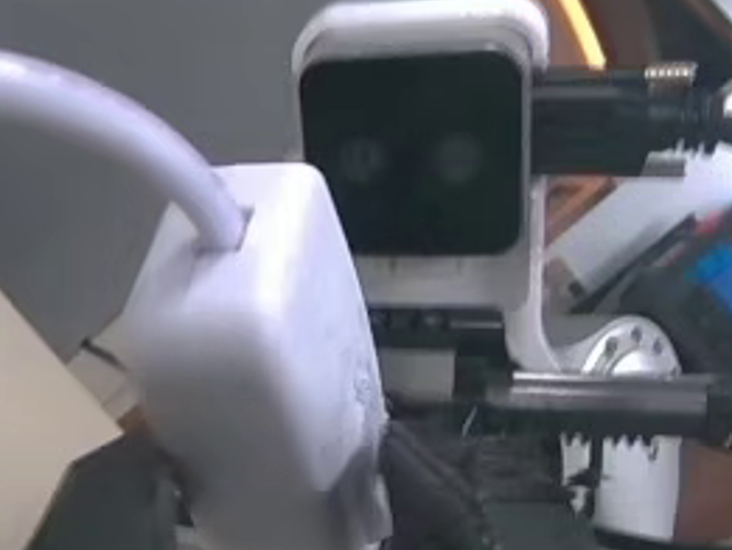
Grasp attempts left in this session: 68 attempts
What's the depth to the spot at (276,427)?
Roughly 9.0 cm.
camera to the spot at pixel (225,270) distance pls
About 8.6 cm.
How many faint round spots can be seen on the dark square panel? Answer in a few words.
Two round spots
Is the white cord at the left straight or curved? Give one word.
Curved
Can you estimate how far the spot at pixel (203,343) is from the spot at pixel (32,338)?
It comes to 57.9 cm.
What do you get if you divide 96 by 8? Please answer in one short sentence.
Dividing 96 by 8 gives 12.
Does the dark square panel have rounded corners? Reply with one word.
Yes
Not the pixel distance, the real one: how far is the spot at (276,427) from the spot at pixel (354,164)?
My estimate is 12.2 cm.
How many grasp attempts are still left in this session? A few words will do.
68 attempts
